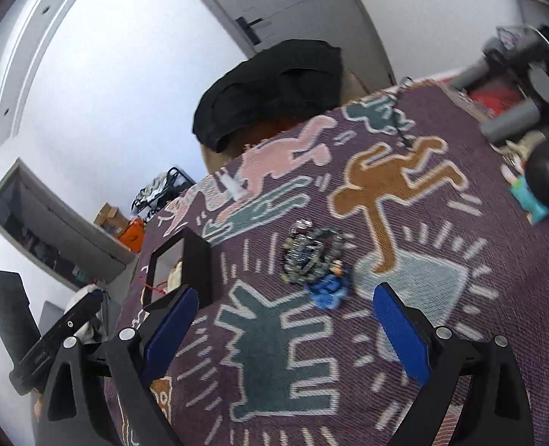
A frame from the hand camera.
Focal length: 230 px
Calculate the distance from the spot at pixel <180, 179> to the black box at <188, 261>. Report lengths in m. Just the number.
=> 1.810
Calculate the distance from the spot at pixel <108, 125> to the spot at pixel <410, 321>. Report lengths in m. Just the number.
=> 2.258
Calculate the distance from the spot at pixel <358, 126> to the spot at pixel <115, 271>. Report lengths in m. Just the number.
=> 3.426
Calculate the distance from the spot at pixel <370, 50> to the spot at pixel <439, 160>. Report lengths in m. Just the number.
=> 1.577
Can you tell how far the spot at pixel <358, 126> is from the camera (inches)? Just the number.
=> 14.0
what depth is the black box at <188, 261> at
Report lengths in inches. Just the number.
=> 12.4
